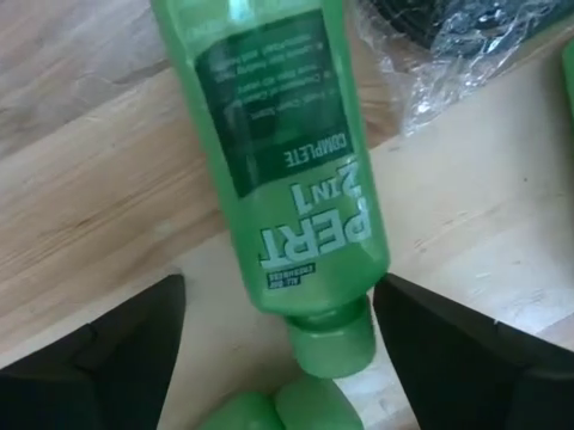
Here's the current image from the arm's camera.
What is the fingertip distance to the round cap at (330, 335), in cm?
2.0 centimetres.

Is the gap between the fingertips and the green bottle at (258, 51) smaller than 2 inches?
No.

